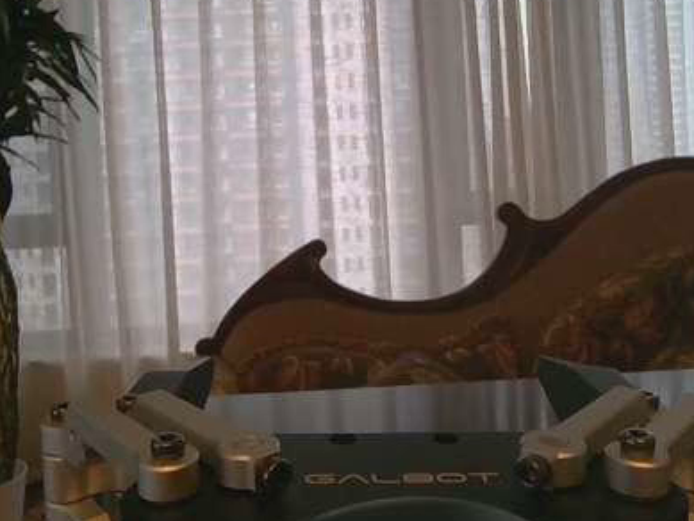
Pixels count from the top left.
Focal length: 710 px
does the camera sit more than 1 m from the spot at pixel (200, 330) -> yes
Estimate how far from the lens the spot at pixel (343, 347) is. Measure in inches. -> 69.3 in
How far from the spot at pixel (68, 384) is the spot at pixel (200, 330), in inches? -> 20.4 in
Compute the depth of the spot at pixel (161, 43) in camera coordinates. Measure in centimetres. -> 245.6 cm
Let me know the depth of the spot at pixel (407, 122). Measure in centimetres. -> 252.3 cm
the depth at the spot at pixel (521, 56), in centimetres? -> 253.6 cm
